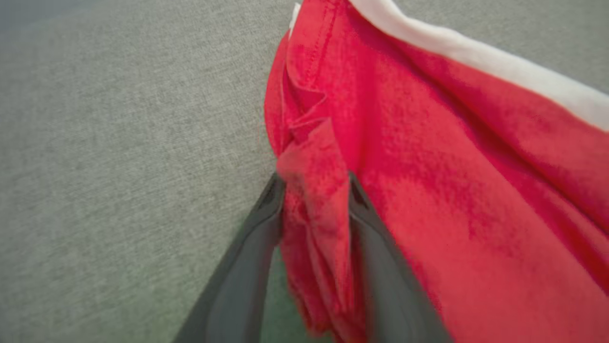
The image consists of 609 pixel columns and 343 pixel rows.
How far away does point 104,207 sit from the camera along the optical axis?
8.7cm

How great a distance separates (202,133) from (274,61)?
0.166 feet

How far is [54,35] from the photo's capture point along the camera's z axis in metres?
0.12

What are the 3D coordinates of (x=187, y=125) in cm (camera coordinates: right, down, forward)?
(-5.1, -1.7, 10.1)

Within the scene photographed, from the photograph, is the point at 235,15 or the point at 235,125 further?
the point at 235,15

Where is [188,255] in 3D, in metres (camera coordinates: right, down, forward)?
(-0.043, 0.034, 0.084)

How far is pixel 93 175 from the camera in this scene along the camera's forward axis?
3.55 inches

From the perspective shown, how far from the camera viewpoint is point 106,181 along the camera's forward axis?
90mm

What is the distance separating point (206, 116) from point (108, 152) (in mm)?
43

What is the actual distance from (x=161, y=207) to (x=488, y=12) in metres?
0.22

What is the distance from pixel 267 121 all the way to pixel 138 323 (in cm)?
8.9

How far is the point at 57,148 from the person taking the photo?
9.3cm

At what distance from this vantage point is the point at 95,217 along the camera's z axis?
8.5 cm

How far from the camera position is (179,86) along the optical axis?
107 mm

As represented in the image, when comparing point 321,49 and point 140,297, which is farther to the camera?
point 321,49

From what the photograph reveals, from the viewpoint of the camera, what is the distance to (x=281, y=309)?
3.22 inches

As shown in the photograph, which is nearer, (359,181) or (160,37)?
(359,181)
